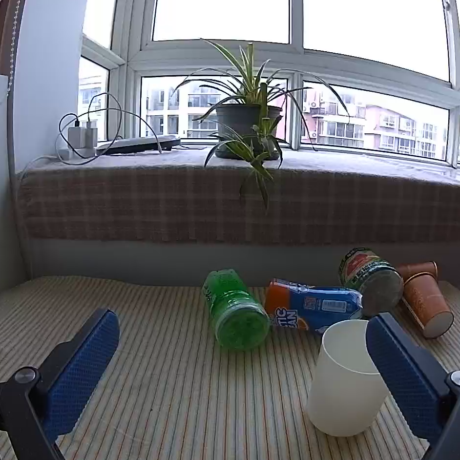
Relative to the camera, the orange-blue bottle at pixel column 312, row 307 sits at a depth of 0.350 m.
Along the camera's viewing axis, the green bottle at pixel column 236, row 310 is 0.320 m out.
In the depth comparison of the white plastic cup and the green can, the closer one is the white plastic cup.
